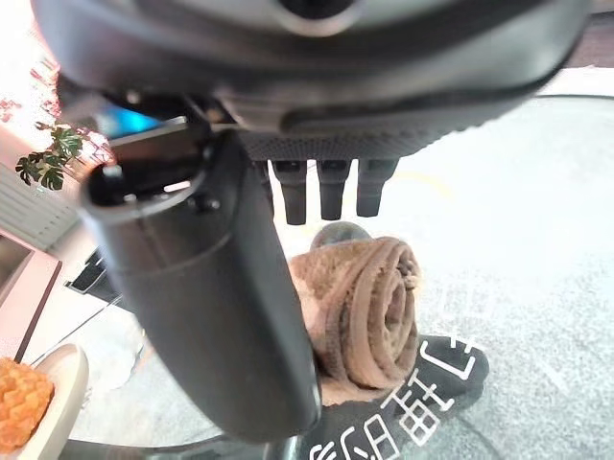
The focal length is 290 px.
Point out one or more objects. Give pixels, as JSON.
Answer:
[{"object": "rolled cloth", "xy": [369, 317]}]

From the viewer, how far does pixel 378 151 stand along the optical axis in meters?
0.076

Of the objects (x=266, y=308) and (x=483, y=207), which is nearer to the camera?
(x=266, y=308)

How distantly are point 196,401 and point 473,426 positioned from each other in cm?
12.1

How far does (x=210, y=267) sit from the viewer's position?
0.063 meters

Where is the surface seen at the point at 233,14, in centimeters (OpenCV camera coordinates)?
(-1.1, -3.4, 4.4)

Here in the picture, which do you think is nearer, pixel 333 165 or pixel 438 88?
pixel 438 88

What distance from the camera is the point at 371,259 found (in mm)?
111

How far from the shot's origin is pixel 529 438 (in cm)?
11.9

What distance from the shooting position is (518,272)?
155mm

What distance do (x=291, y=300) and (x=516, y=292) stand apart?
0.427ft

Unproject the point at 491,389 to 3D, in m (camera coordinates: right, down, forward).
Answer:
(0.085, 0.069, 0.131)

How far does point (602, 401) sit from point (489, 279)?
0.216 ft

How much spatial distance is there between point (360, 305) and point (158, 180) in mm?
75

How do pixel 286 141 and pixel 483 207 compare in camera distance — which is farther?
pixel 483 207

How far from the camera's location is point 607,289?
5.23 inches

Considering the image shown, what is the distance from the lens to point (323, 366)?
0.106 m

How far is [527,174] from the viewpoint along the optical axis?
0.619ft
